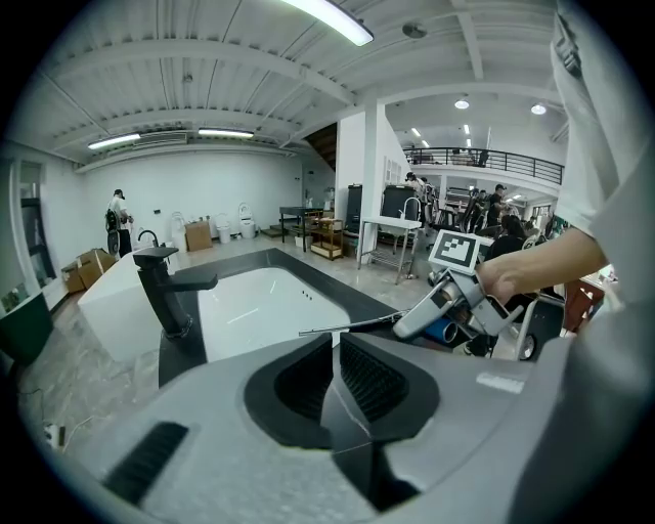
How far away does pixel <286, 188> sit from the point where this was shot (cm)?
The distance from the camera to pixel <286, 188> is 505.7 cm.
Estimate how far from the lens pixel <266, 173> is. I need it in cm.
Pixel <266, 173> appears at a camera distance of 442.4 cm.
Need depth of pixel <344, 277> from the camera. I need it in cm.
From where the picture was taken, pixel <344, 277> is about 217.4 cm away.
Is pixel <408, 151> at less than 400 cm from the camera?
No
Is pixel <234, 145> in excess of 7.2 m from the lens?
No
